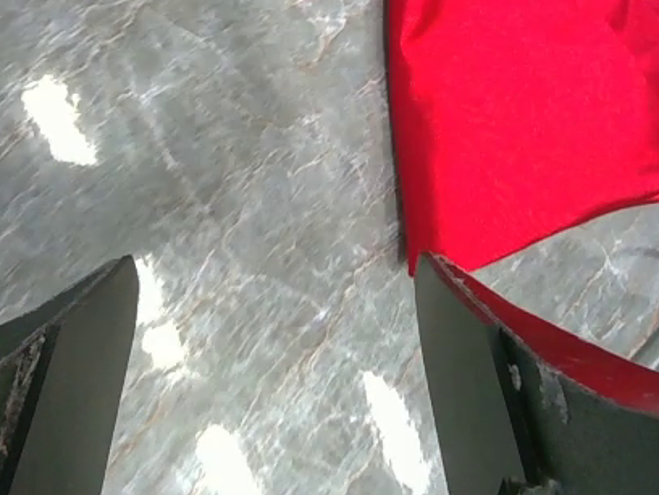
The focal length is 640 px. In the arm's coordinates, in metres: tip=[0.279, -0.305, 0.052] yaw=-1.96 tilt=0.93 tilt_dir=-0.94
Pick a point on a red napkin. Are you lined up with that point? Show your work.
Red napkin: pixel (558, 86)
Where the gripper would land, going straight down: (193, 242)
Offset right in the image ≈ 0.164 m
Offset up in the image ≈ 0.047 m
Image right, in the arm's axes = (cos(yaw), sin(yaw)) = (cos(-1.96), sin(-1.96)) = (-0.379, -0.925)
Image up, in the arm's axes = (-sin(yaw), cos(yaw)) = (0.925, -0.379)
Move = offset right × image right + offset up × image up = 0.164 × (-0.379, -0.925) + 0.047 × (0.925, -0.379) = (-0.019, -0.170) m
New position = tip + move = (0.279, -0.305) + (-0.019, -0.170) = (0.260, -0.475) m
Length of the move = √((-0.019)² + (-0.170)²) = 0.171 m
Lined up (within 0.02 m)? 0.171 ≥ 0.02, so no
